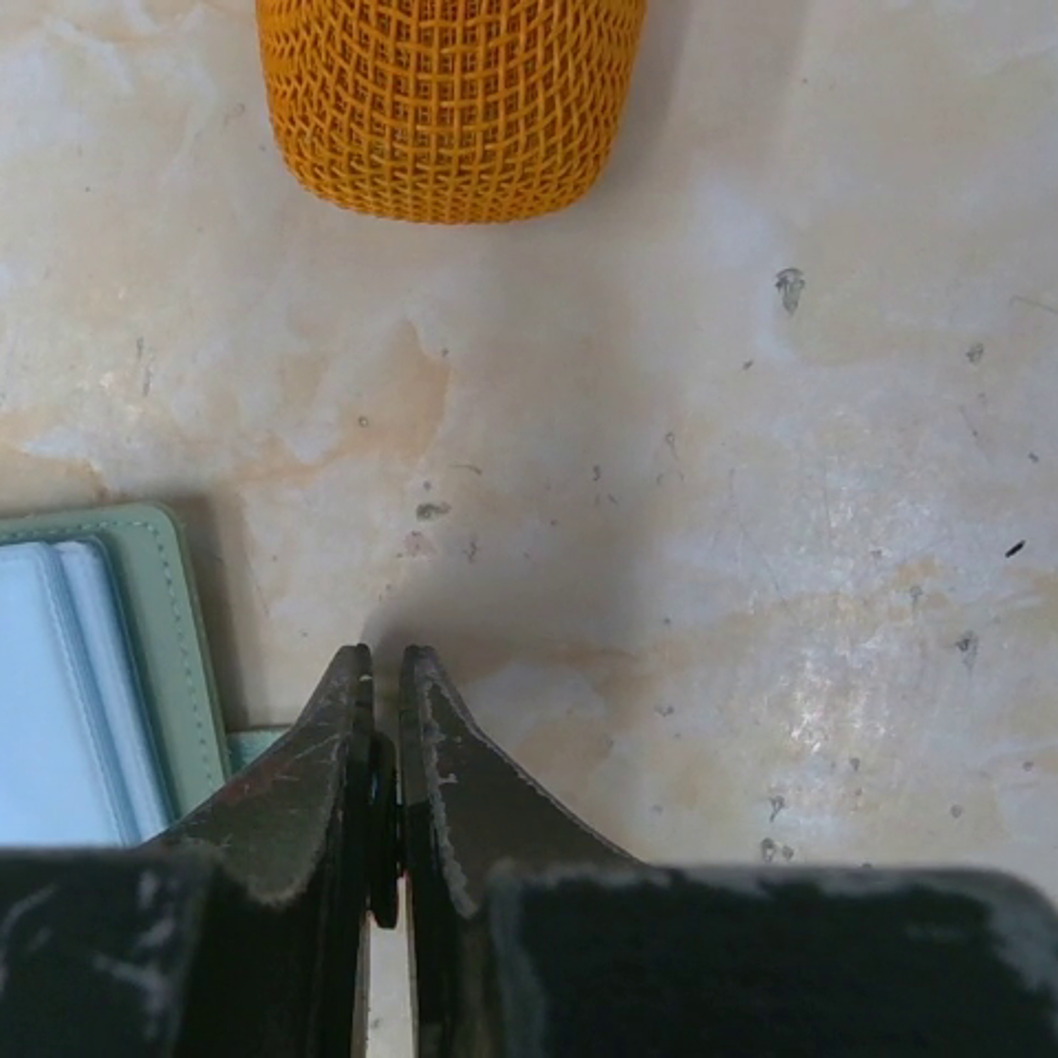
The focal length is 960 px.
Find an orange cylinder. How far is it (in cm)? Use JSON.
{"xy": [450, 102], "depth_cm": 9.7}
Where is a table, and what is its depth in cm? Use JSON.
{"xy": [920, 554], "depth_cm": 13.3}
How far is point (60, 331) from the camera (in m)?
0.155
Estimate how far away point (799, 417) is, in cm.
13.3
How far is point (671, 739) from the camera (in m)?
0.145
